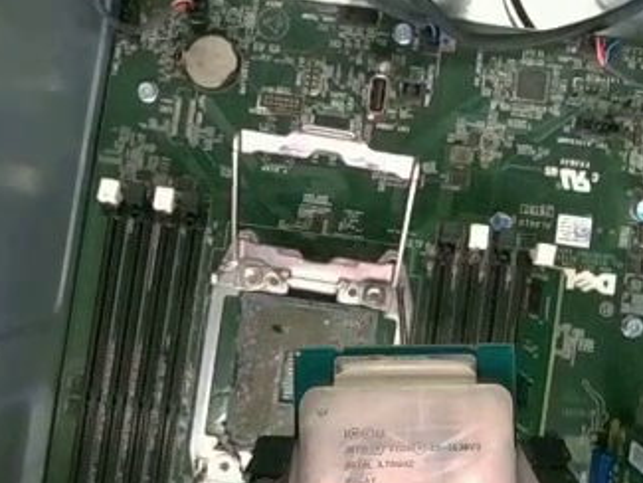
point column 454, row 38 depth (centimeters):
27
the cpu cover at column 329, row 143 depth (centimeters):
30
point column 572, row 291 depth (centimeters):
29
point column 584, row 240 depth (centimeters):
29
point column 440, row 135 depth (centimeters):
30
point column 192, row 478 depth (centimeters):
31
